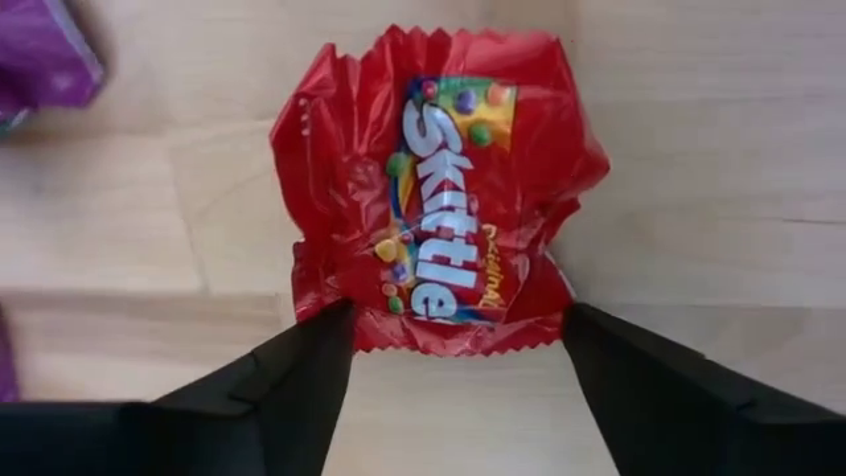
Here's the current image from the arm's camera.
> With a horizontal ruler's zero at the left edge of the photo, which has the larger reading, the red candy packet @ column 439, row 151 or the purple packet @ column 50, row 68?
The red candy packet
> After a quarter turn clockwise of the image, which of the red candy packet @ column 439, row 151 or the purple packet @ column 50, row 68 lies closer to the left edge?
The red candy packet
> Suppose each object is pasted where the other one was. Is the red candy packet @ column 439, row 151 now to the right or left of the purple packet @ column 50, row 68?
Left
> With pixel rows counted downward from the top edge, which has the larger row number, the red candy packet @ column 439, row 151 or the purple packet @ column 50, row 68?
The red candy packet
